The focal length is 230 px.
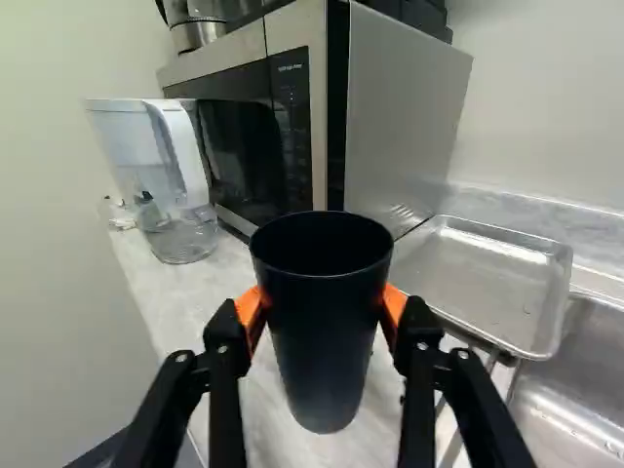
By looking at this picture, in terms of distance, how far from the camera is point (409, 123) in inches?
12.14

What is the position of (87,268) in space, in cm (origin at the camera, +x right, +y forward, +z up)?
(-56.2, 54.9, -5.9)

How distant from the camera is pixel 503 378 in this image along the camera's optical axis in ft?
0.705

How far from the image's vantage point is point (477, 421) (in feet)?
0.309

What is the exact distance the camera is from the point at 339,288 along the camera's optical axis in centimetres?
10.5

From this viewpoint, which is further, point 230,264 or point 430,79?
point 230,264

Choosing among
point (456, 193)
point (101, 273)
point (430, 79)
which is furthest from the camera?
point (101, 273)

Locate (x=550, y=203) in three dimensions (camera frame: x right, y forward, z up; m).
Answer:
(0.417, 0.410, 0.074)

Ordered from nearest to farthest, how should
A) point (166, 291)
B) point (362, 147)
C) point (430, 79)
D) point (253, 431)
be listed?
point (253, 431) < point (362, 147) < point (430, 79) < point (166, 291)

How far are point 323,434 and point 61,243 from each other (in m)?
0.680

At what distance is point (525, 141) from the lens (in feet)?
1.383

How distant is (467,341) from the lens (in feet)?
0.830

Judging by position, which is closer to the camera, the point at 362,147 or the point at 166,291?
the point at 362,147

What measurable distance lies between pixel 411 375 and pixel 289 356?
0.069 metres

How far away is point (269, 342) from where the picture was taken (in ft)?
0.854

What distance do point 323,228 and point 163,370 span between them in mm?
124

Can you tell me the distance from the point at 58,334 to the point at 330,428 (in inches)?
30.10

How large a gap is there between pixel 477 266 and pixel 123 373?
0.988m

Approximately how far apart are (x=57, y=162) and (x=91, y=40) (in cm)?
24.9

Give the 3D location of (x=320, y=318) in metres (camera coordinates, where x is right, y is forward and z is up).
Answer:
(0.000, 0.113, -0.036)

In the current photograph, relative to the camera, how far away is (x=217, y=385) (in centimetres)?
10.2

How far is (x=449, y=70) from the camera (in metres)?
0.339

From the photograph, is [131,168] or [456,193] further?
[456,193]
